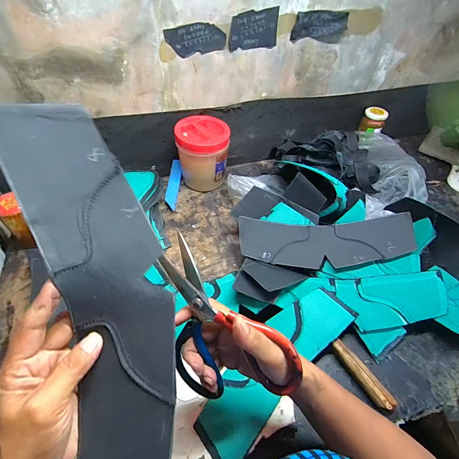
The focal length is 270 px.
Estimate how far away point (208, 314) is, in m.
0.274
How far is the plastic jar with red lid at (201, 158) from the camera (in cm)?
66.0
